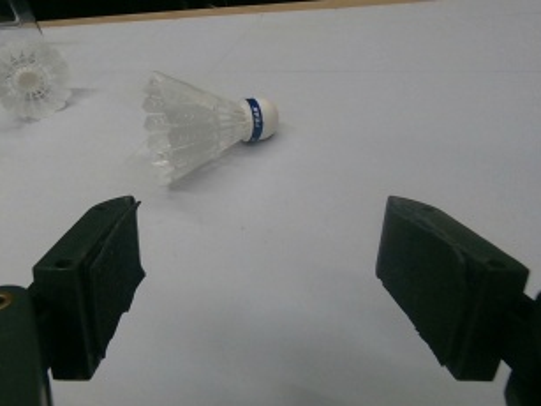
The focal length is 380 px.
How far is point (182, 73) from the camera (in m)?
0.35
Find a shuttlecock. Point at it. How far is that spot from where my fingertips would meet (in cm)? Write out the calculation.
Where the fingertips would meet: pixel (258, 234), depth: about 11.2 cm
Shuttlecock: pixel (27, 66), depth: about 31.6 cm
Forward = object depth - fingertip depth = 31.6 - 11.2 = 20.4 cm
Right of the fingertips: about -17.6 cm
Down from the fingertips: about -12.7 cm
Total distance = sqrt(forward^2 + right^2 + down^2) = sqrt(20.4^2 + (-17.6)^2 + (-12.7)^2) = 29.8 cm
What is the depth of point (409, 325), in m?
0.14
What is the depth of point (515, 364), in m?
0.07
